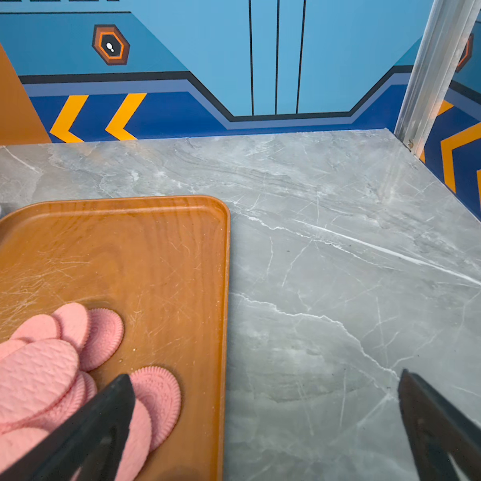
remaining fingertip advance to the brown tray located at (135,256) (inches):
5.7
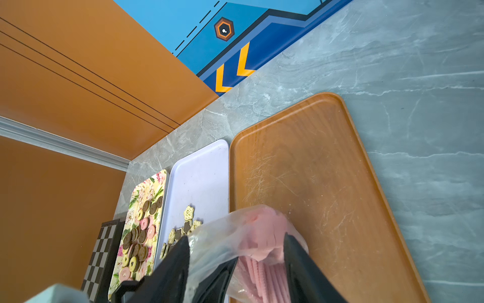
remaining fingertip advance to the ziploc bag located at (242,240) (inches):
1.3
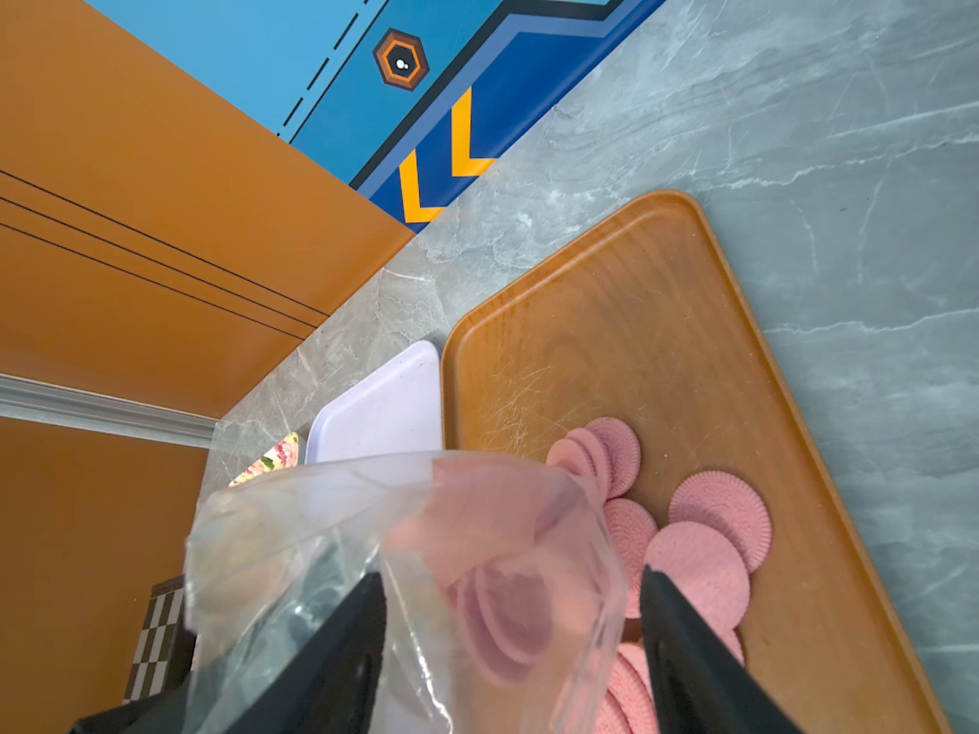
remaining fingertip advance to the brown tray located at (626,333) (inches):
6.8
